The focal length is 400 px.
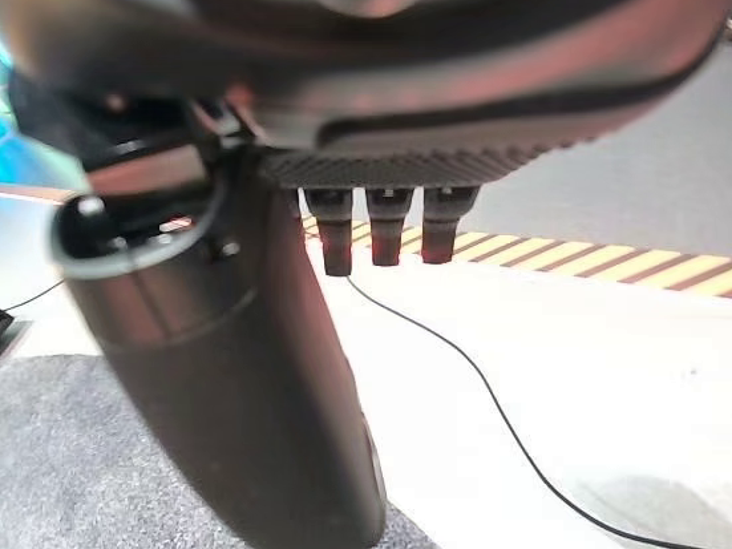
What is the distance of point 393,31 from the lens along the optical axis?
4.6 cm

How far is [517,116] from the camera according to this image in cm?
5.7

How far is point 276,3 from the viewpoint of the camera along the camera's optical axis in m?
0.042

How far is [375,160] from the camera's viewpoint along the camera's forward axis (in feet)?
0.225

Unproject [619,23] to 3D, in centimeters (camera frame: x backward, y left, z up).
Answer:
(-4.8, -2.8, 2.8)

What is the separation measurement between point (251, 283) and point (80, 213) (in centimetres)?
2.1

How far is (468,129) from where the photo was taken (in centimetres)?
5.9

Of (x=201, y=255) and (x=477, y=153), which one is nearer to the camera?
(x=201, y=255)

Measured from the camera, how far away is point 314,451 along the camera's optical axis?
0.201 ft

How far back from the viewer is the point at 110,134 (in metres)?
0.048

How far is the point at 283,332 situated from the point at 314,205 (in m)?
0.079

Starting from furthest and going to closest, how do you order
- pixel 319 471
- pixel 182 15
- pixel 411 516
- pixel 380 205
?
pixel 411 516
pixel 380 205
pixel 319 471
pixel 182 15

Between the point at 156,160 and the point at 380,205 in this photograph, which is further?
the point at 380,205

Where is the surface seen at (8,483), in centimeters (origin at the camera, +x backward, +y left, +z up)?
(-68.3, 65.1, -38.0)

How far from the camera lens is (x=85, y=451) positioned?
2.206 ft

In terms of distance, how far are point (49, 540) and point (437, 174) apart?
2.695 feet

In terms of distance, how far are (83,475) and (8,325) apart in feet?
2.154

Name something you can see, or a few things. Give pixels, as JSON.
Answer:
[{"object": "yellow-black striped strip", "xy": [617, 265]}]
